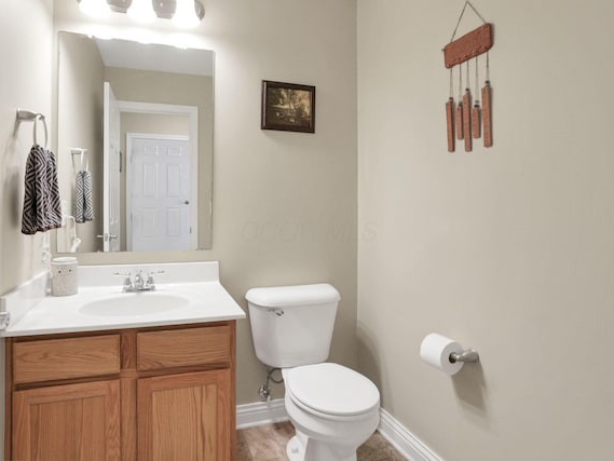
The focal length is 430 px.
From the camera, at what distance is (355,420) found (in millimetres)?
1551

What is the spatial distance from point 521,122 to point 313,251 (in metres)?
1.29

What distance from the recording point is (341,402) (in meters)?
1.61

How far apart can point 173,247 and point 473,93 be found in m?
1.53

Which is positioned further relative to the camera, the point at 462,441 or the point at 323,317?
the point at 323,317

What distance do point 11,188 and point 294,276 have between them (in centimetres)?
134

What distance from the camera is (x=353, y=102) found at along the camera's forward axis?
2.44 metres

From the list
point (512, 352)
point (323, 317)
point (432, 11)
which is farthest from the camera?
point (323, 317)

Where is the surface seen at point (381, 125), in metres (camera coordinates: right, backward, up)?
(0.39, -2.21, 0.54)

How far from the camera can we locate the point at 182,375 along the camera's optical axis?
1.57 metres

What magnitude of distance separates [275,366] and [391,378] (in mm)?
586

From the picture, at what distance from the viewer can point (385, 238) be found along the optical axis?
86.1 inches

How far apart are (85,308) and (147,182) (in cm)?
66

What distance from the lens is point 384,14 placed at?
7.13 ft

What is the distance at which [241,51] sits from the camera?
2220 mm

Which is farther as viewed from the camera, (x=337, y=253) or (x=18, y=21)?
(x=337, y=253)

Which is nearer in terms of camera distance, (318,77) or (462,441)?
(462,441)

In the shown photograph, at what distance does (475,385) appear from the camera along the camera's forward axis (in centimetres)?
158

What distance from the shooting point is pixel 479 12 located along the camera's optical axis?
1.54 meters

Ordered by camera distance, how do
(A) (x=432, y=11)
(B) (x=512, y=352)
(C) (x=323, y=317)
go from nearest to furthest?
(B) (x=512, y=352), (A) (x=432, y=11), (C) (x=323, y=317)

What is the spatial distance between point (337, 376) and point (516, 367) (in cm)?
73

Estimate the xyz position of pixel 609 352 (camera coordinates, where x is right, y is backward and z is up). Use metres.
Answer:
(0.80, -1.12, -0.32)

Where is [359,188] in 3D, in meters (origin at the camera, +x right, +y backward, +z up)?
(0.30, -2.44, 0.24)
